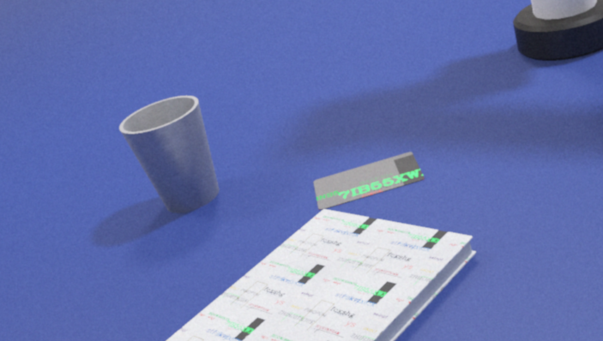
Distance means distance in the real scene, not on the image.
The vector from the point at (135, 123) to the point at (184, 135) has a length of 6.4 cm.
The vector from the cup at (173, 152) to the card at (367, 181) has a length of 16.1 cm.
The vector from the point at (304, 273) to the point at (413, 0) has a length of 63.4 cm.
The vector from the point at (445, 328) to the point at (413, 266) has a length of 5.2 cm.
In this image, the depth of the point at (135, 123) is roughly 69.9 cm.
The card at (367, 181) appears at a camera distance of 64.3 cm.
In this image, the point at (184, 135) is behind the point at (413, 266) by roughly 16.3 cm.
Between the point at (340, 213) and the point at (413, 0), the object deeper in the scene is the point at (413, 0).
